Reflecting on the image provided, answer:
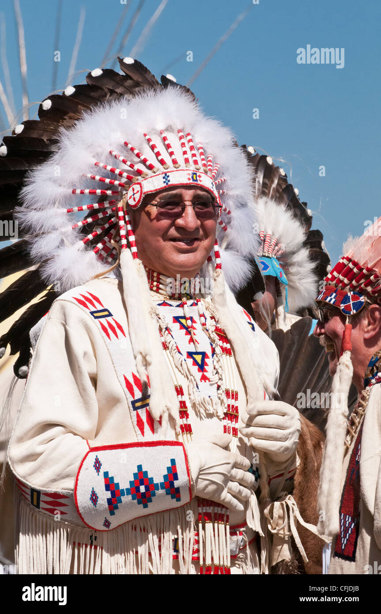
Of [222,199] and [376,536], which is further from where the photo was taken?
[222,199]

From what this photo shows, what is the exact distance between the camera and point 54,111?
336 centimetres

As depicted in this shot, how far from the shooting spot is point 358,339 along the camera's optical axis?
8.86 feet

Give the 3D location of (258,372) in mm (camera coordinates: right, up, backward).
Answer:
(314, -301, -3193)

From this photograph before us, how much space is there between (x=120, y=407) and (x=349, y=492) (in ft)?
3.07

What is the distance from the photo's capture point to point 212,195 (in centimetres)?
315

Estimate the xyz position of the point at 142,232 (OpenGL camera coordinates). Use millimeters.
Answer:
(-212, 333, -3100)

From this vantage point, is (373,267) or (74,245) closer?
(373,267)

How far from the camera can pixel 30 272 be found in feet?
11.1

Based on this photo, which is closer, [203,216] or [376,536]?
[376,536]

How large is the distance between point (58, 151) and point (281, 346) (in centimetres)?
195

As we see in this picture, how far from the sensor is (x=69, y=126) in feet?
11.0

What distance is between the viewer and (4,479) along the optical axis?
117 inches

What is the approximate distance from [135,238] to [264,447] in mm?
1084

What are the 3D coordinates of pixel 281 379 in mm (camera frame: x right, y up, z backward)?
(570, -452, -4363)

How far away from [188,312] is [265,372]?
0.46 metres

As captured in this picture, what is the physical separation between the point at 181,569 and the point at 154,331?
956mm

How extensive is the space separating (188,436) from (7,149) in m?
1.61

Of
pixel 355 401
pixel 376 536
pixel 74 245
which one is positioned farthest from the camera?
pixel 355 401

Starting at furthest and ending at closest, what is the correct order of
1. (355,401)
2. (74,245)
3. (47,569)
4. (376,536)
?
(355,401) > (74,245) > (47,569) > (376,536)

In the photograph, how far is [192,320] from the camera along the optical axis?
10.4 ft

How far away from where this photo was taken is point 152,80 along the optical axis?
3.53 m

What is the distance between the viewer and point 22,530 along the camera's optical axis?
2760 mm
